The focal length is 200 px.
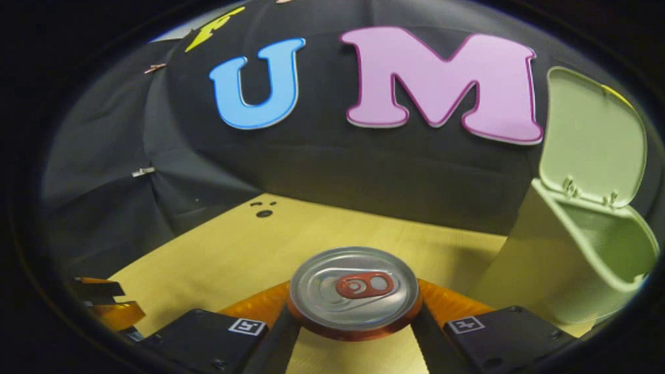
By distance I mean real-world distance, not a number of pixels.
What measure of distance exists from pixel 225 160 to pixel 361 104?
1.553 feet

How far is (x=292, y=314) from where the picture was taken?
9.1 centimetres

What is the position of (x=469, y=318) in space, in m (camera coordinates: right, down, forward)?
(0.063, 0.067, 0.054)

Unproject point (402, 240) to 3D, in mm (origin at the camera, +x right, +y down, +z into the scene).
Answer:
(177, 149, 466)

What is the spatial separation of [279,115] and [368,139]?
0.24 metres

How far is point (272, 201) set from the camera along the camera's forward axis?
2.334 ft

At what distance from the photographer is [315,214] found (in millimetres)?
608

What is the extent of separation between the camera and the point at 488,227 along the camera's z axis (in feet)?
1.36

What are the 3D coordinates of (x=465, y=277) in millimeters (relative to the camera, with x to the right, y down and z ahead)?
(287, 213, 315)

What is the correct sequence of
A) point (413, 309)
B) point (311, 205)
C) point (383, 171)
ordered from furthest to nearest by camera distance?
1. point (311, 205)
2. point (383, 171)
3. point (413, 309)

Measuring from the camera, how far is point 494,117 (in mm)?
239

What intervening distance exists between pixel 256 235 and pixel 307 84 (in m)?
0.46

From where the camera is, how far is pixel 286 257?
424mm

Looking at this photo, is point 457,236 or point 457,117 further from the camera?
point 457,236

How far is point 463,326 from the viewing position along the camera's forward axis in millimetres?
49

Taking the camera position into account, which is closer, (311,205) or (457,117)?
(457,117)

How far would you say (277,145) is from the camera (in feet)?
1.78

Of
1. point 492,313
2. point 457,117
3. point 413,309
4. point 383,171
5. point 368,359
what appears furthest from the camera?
point 383,171

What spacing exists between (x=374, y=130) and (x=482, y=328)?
40.6 cm

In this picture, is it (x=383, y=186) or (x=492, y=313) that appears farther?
(x=383, y=186)

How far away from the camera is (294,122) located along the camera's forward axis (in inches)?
18.49

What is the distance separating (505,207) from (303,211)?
1.926 ft

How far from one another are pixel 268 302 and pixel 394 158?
1.281ft
